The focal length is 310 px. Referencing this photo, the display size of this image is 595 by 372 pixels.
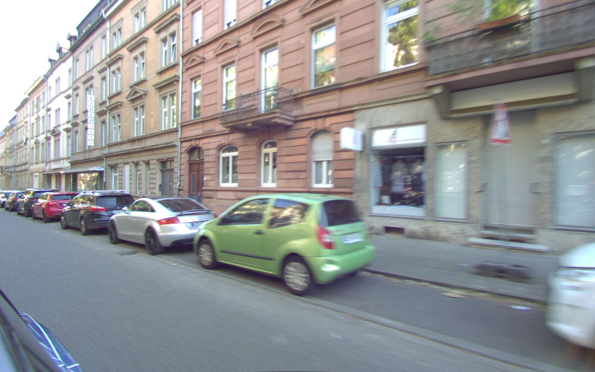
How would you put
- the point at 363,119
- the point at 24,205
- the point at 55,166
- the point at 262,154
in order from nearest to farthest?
the point at 363,119 < the point at 262,154 < the point at 24,205 < the point at 55,166

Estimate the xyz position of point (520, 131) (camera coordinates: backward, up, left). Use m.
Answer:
(-7.33, 1.23, -5.39)

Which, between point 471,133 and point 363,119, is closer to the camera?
point 471,133

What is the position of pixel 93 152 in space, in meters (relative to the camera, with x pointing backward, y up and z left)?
(-26.51, 2.67, 17.08)

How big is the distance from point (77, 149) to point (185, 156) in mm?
20534

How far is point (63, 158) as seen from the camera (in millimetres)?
32988

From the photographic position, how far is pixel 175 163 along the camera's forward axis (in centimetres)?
1715

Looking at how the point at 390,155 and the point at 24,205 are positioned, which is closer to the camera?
the point at 390,155

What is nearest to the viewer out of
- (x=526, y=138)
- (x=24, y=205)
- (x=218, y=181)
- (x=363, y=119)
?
(x=526, y=138)

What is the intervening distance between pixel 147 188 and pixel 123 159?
12.1ft

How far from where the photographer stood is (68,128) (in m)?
31.9

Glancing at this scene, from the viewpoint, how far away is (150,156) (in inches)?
754

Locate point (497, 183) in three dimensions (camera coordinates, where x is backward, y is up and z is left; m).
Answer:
(-7.61, 0.05, -5.03)

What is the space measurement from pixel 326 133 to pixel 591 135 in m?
6.84

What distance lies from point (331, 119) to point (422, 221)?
437 cm

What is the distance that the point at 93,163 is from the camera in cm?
2641

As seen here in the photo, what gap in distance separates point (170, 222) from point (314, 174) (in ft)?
18.5

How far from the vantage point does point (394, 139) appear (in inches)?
358

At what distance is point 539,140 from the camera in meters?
6.84

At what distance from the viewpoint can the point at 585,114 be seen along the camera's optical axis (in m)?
6.36

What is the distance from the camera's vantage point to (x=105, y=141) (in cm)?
2476

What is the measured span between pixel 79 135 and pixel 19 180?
1236 inches

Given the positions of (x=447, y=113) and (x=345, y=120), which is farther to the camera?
(x=345, y=120)
